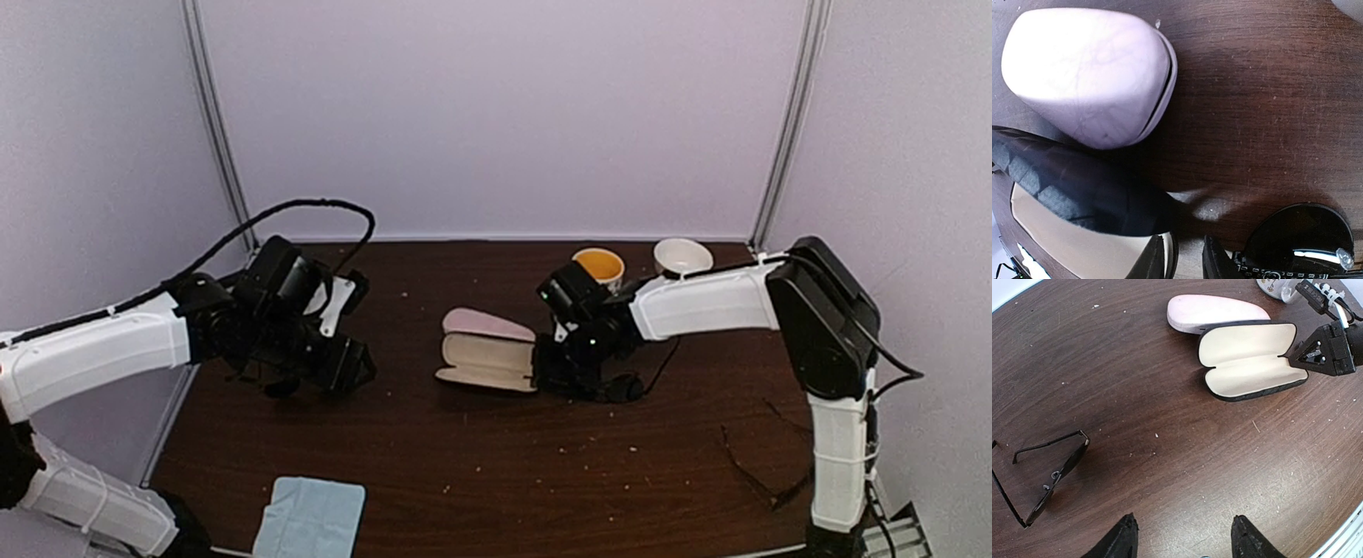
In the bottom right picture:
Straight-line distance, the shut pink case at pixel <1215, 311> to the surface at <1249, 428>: 0.165m.
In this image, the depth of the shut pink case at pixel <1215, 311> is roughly 0.232m.
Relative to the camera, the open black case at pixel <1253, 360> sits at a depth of 0.252m.
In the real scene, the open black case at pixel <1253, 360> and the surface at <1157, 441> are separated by 0.170m, point to point.
